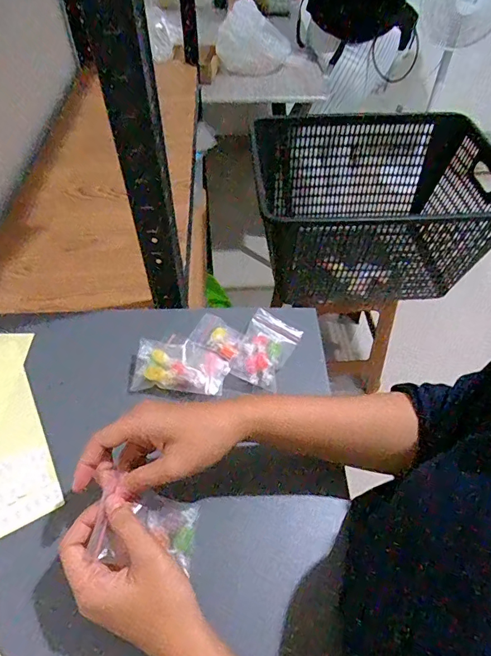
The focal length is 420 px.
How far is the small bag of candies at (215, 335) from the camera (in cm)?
45.9
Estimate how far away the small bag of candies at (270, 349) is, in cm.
45.6
